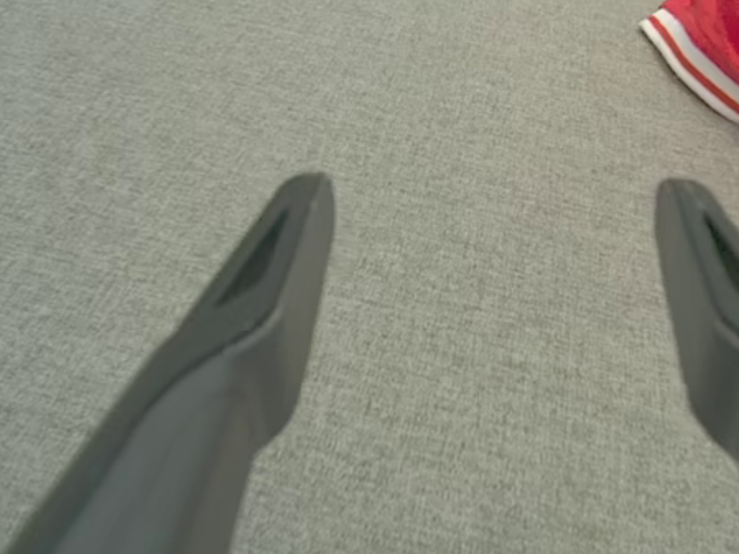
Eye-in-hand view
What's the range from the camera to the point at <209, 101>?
Around 27.0 cm.
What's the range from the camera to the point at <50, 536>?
Around 6.7 cm.
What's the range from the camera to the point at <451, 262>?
Around 22.9 cm.
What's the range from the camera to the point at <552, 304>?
Around 22.2 cm.
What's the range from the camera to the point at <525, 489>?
Around 18.9 cm.
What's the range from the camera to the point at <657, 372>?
Around 21.0 cm.
